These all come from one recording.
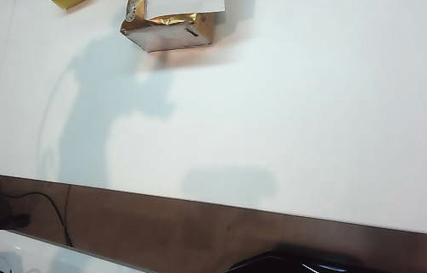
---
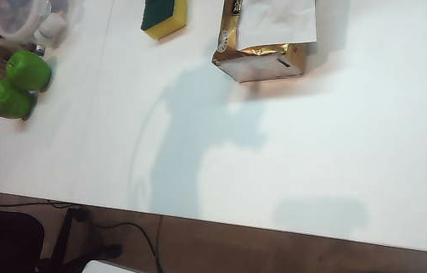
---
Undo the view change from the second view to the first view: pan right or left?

left

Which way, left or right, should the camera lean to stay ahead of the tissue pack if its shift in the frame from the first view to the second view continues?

right

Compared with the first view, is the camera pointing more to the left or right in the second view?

left

